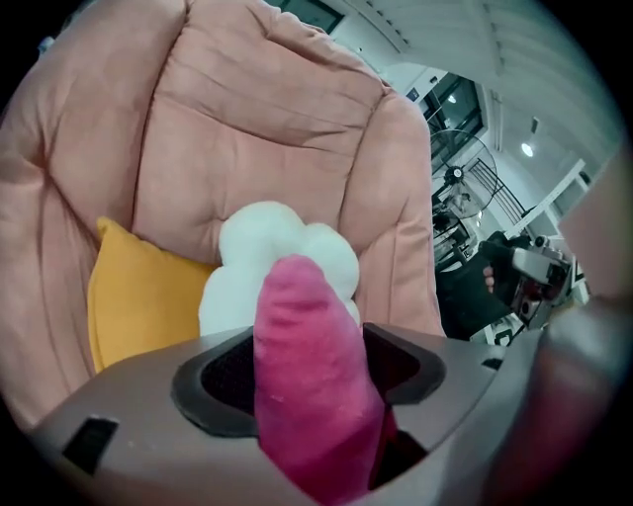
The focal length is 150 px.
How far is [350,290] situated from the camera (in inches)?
9.99

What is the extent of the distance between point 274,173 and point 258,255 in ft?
0.46

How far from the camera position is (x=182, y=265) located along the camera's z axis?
7.40 inches

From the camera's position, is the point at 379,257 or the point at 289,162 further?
the point at 379,257

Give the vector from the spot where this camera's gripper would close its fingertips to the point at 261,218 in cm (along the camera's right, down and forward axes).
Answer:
(-7.2, -9.8, 7.2)

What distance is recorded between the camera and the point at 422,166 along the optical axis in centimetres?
24.4

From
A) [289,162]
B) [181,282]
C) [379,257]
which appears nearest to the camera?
[181,282]

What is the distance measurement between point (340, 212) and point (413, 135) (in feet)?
0.78

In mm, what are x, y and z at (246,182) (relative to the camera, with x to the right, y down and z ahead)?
(-99, -110, 205)

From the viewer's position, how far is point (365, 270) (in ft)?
0.92

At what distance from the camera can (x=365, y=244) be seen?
0.30 metres

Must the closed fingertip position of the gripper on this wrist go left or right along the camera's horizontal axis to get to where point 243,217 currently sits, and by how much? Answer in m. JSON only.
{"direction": "left", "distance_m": 0.096}

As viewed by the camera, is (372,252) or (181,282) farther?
(372,252)

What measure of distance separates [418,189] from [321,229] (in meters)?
0.22

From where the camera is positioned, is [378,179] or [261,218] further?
[378,179]

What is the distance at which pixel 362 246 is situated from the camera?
302 mm

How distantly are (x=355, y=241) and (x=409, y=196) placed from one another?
145mm

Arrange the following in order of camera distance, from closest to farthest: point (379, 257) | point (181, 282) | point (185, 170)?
point (185, 170)
point (181, 282)
point (379, 257)

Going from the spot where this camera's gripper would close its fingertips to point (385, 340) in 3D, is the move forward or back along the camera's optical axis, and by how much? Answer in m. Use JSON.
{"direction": "back", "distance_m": 0.045}

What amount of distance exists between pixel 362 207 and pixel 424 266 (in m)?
0.17

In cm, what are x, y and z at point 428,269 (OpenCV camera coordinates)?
(23.4, 3.1, 25.4)

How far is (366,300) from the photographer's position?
0.888 feet

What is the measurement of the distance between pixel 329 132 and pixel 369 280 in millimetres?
285

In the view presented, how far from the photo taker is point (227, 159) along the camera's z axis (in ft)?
0.58

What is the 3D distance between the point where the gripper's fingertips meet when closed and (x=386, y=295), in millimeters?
192

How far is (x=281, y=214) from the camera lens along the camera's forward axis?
19.6cm

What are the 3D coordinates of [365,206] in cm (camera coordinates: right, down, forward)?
(10.6, -9.6, 28.0)
